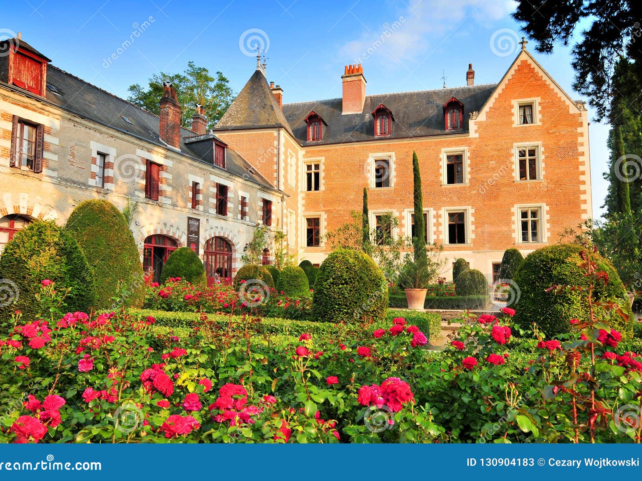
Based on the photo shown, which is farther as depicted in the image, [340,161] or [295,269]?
[340,161]

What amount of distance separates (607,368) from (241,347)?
272 centimetres

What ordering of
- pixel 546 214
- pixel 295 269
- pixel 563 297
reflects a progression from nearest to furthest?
pixel 563 297, pixel 295 269, pixel 546 214

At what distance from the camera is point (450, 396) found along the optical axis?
298 centimetres

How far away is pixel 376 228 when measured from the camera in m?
21.5

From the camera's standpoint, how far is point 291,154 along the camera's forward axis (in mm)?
25172

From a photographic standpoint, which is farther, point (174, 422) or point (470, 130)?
point (470, 130)

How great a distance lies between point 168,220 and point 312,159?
1175cm

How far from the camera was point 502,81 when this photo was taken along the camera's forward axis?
2289 centimetres

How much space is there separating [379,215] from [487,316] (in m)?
20.9

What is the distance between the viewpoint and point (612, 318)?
16.9 feet

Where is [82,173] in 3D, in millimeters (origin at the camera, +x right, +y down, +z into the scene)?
(-7543, -2114, 13374)

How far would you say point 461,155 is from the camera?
78.3 feet

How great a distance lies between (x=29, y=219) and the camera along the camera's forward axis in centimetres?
1174

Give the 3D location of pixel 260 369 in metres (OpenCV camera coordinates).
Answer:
(-0.50, 1.06, 3.50)

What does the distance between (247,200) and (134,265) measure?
12.6m

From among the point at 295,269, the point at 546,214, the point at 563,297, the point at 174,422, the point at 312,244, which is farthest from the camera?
the point at 312,244

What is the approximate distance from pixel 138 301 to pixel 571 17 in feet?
32.2

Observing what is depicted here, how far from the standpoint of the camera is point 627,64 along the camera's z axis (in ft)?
23.7

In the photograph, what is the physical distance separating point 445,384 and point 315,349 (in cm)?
123

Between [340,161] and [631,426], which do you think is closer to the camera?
[631,426]

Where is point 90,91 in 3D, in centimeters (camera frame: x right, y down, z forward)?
(-868, -563, 1592)

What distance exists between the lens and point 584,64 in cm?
732
